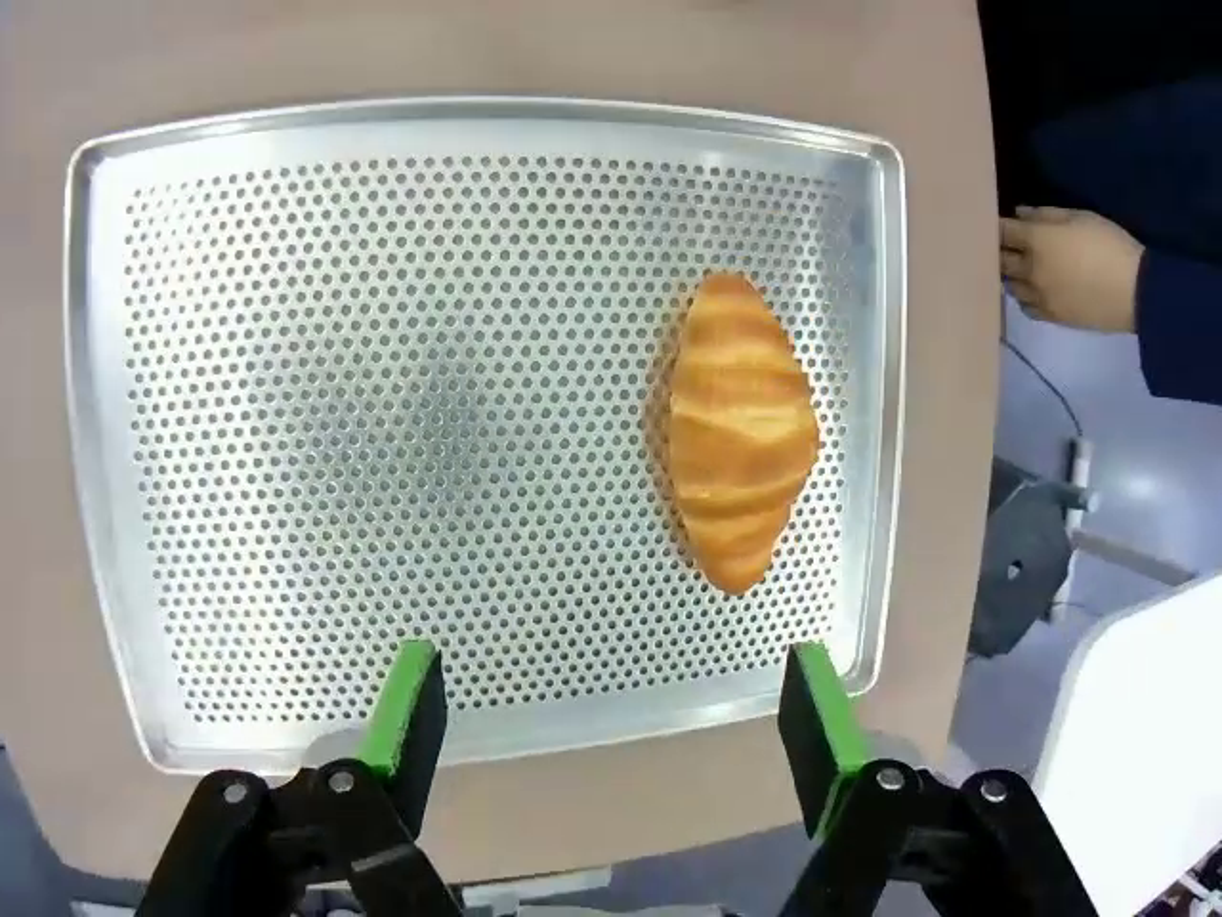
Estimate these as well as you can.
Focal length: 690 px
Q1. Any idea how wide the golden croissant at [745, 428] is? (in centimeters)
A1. 6.5 cm

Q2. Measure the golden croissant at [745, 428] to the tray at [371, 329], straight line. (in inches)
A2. 6.4 in

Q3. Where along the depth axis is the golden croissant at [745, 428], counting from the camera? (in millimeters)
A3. 278 mm

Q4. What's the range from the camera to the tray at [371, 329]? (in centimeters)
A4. 27.9 cm

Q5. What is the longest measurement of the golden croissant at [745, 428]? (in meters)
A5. 0.141 m

